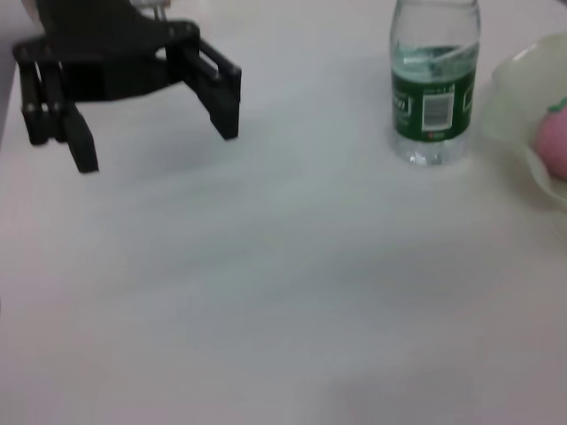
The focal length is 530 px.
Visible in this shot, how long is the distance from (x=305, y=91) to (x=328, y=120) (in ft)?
0.179

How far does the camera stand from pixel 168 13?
68.9 centimetres

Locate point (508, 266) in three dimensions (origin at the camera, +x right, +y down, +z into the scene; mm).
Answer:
(142, 35, 352)

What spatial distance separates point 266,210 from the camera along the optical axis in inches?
16.59

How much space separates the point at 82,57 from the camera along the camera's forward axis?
288mm

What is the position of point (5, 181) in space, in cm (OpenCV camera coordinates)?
(-26.0, -2.9, 49.6)

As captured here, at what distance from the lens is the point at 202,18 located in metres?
0.667

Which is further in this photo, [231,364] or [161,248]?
[161,248]

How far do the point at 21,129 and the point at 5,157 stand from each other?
4.3 cm

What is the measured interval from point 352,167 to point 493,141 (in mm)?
115

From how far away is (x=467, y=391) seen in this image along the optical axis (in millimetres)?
300

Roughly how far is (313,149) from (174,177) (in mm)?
123

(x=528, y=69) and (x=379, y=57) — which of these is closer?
(x=528, y=69)

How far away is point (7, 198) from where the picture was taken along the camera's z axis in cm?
47.9

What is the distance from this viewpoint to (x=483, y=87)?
0.483 meters

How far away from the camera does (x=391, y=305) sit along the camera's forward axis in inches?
13.57

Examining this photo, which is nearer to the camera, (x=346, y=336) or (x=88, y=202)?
(x=346, y=336)
